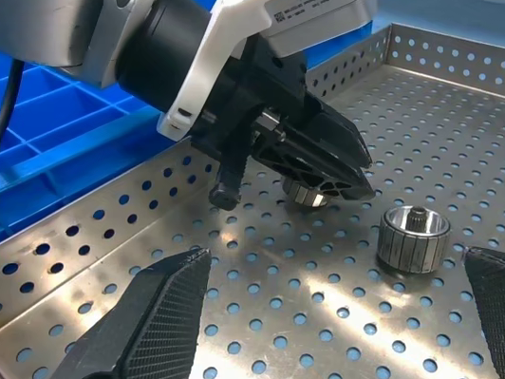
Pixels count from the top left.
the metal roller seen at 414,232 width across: 3.5 cm
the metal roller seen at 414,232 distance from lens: 20.6 cm
